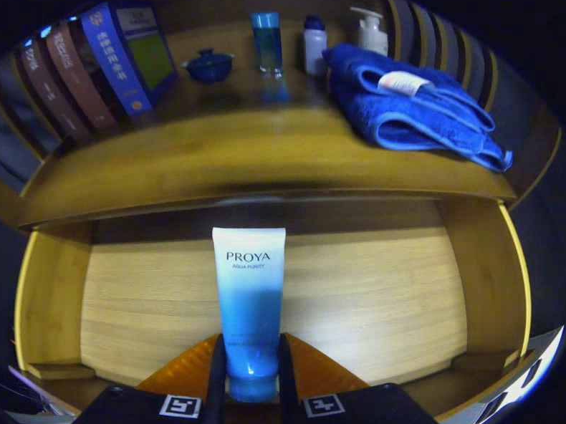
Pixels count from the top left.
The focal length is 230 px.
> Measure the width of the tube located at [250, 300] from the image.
0.030 metres.
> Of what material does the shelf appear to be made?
Wood or wood-look board
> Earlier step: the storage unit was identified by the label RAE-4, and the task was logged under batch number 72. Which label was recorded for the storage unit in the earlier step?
The label recorded for the storage unit was RAE-4.
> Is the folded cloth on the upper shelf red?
No, the folded cloth is blue.
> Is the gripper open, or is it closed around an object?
The gripper is closed around an object.
